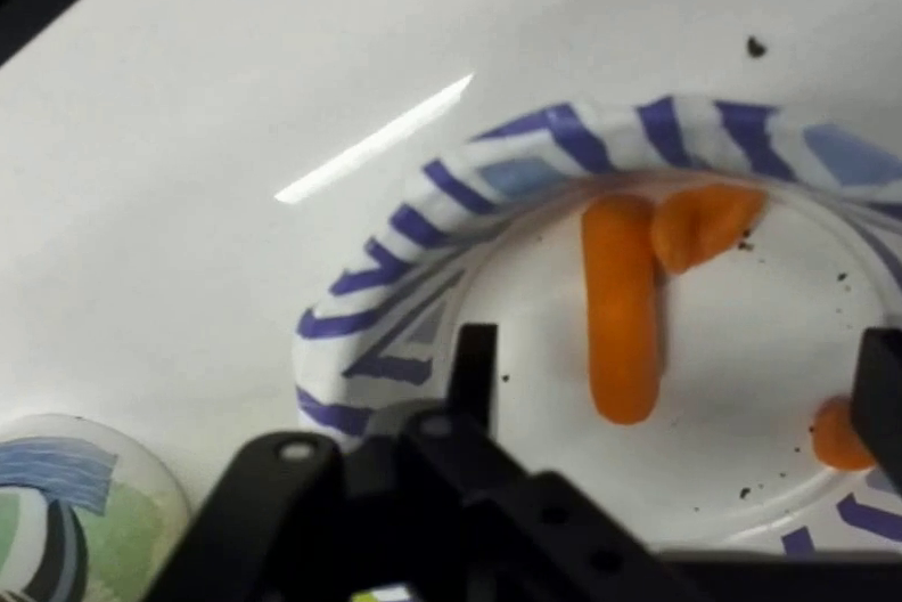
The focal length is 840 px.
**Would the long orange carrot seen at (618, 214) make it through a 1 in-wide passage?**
yes

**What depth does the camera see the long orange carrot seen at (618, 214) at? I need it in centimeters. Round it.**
about 16 cm

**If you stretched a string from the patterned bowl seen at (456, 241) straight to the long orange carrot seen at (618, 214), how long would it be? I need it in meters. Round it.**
about 0.04 m

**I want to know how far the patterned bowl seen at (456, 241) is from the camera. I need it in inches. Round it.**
about 6 in

